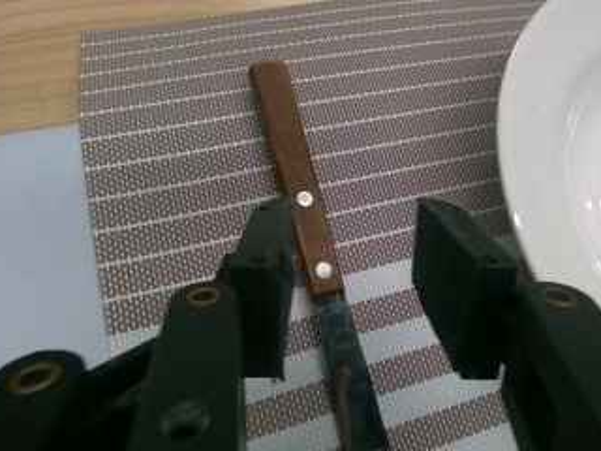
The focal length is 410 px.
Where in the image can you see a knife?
(301, 217)

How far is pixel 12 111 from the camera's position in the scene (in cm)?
18.4

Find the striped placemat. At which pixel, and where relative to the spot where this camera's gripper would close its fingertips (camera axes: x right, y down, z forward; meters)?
(177, 141), offset (-0.063, -0.042, 0.055)

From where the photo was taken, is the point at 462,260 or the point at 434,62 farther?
the point at 434,62

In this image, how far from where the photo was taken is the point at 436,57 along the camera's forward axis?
0.646 feet

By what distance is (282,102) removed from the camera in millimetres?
168

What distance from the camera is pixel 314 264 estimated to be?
5.92 inches

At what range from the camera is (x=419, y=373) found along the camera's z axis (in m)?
0.15

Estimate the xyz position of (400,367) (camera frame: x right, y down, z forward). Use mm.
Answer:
(37, 53, 150)

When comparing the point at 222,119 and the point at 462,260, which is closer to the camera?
the point at 462,260

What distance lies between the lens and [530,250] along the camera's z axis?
0.13 metres

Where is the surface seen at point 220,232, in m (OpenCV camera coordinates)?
(-0.031, 0.003, 0.159)

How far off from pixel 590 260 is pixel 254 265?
149 millimetres

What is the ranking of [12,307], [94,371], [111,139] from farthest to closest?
[111,139], [12,307], [94,371]

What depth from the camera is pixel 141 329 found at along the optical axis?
145 mm

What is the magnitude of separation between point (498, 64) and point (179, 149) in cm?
15.9

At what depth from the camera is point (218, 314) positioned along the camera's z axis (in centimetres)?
6.9

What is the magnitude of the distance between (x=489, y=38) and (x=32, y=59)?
222 millimetres

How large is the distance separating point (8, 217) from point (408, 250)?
151 millimetres
